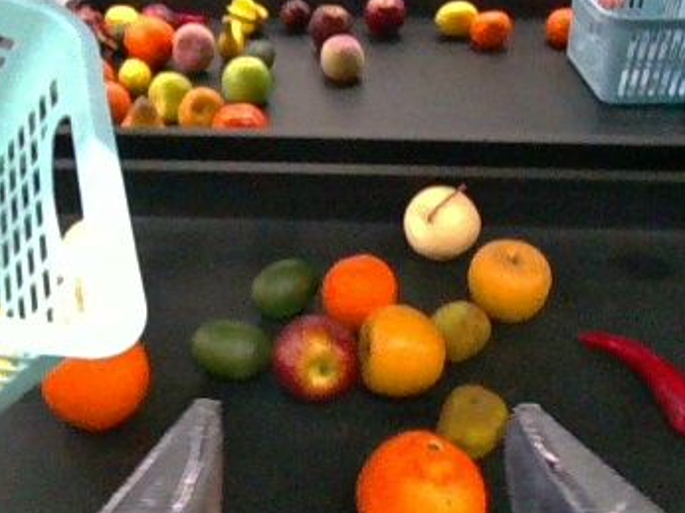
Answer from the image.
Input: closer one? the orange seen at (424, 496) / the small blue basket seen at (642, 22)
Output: The orange is nearer the lens.
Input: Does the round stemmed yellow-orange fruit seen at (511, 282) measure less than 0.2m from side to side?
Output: yes
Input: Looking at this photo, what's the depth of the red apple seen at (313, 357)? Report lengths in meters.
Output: 0.72m or so.
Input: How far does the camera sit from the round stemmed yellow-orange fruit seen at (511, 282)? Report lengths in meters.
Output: The depth is 0.83m.
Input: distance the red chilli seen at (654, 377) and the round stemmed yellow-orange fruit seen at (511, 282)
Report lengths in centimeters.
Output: That's roughly 17cm.
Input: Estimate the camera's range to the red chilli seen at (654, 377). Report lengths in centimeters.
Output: It's 75cm away.
